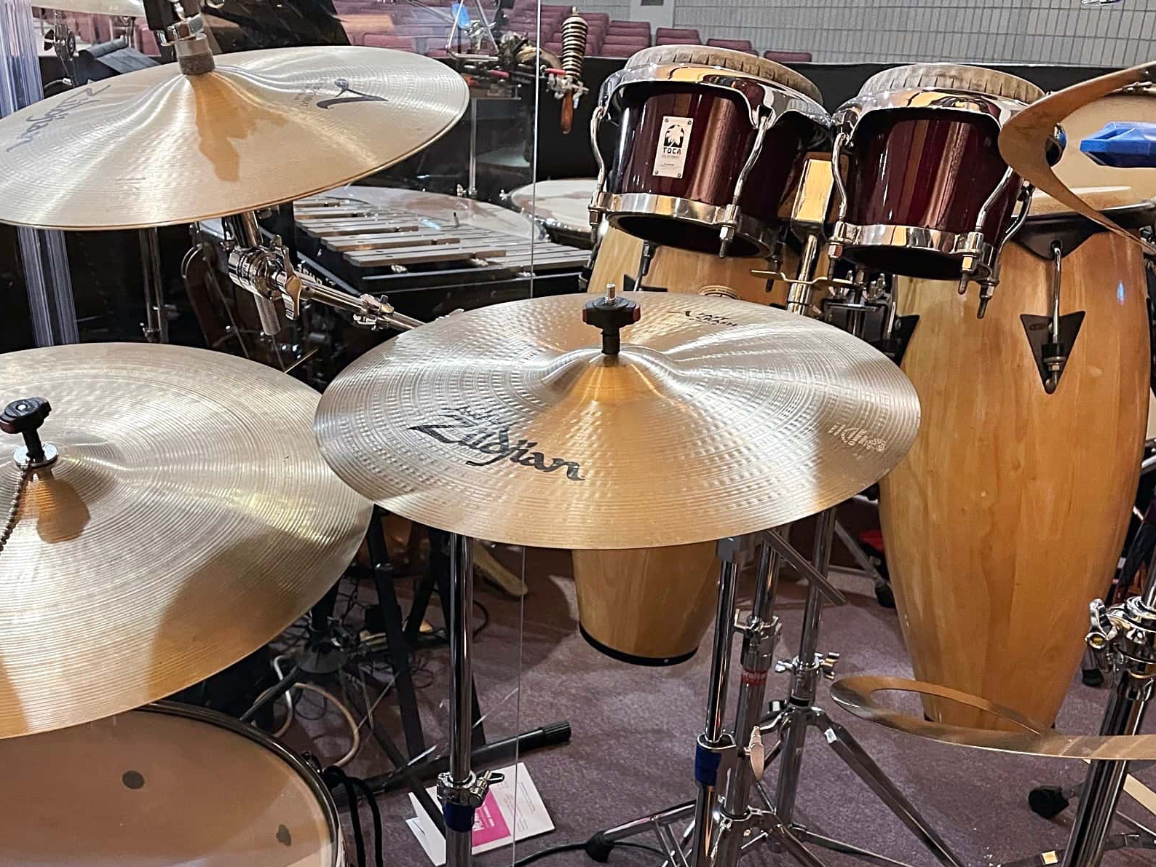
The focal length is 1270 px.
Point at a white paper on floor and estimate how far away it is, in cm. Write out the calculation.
Location: (491, 816)
Endpoints: (415, 836), (543, 801)
Size in pixels = sqrt((543 - 415)^2 + (836 - 801)^2) = 133 px
Physical size ≈ 21.0 cm
Depth = focal length * physical size / size in pixels = 1270 * 21.0 / 133 = 200.5 cm
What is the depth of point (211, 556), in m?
1.140
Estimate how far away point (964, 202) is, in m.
1.390
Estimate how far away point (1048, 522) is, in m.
1.756
